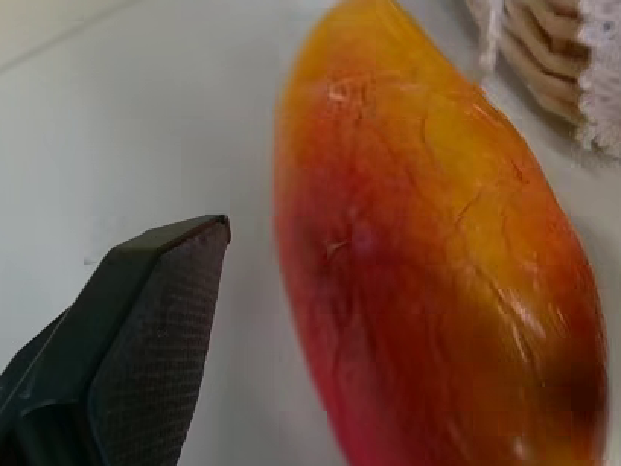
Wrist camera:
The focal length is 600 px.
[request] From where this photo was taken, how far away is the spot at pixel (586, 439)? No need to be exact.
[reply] About 3 inches from the camera.
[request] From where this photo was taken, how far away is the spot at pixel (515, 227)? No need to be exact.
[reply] About 3 inches from the camera.
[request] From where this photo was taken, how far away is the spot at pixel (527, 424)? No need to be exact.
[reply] About 3 inches from the camera.
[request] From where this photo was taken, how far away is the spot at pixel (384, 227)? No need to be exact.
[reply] About 4 inches from the camera.
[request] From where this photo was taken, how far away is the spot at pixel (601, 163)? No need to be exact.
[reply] About 6 inches from the camera.
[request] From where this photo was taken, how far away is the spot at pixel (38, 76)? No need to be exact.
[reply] About 8 inches from the camera.
